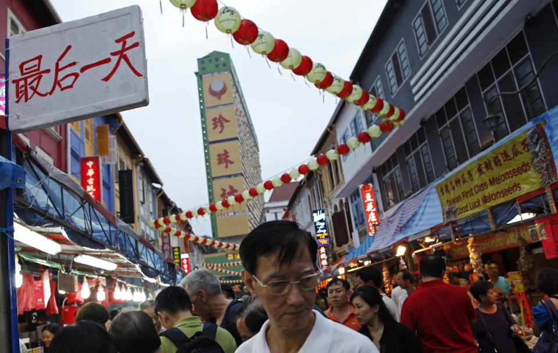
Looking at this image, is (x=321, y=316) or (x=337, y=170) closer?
(x=321, y=316)

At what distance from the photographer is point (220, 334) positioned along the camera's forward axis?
3.90 m

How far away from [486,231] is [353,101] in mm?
4591

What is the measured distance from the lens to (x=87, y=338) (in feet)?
8.77

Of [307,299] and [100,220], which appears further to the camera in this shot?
[100,220]

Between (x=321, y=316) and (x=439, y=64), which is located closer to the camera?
(x=321, y=316)

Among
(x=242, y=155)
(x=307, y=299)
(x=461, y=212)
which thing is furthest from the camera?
(x=242, y=155)

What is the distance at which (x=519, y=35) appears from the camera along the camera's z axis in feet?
34.4

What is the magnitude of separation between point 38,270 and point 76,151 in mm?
5668

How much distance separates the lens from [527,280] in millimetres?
10328

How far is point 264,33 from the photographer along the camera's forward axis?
960 centimetres

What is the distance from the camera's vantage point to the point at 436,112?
49.0 feet

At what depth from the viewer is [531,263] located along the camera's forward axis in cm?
1036

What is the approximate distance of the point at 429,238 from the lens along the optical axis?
1432 centimetres

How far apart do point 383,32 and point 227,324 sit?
15.4 meters

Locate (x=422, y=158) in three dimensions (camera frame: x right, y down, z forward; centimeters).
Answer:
(485, -60, 1609)

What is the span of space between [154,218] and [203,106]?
121ft

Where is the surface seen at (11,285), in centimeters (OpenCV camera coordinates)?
(-171, 70, 305)

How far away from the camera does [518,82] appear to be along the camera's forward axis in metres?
10.7

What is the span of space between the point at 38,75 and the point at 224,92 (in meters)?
63.4

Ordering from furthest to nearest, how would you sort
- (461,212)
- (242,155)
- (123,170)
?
(242,155) > (123,170) > (461,212)

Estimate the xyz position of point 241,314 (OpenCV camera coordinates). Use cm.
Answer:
(-31, 116, 399)

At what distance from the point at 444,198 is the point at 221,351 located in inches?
432
